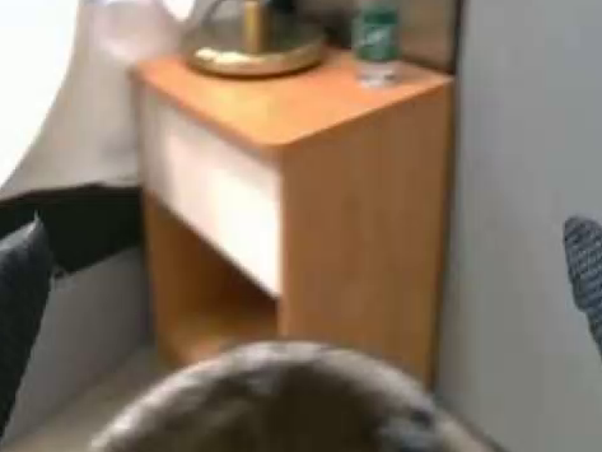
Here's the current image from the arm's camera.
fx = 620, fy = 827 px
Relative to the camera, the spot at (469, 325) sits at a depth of 94.1 cm.
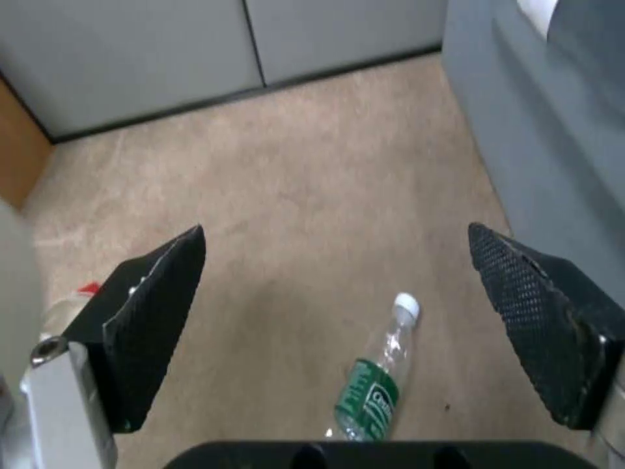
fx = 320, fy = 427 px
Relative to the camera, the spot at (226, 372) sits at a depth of 43.6 cm.
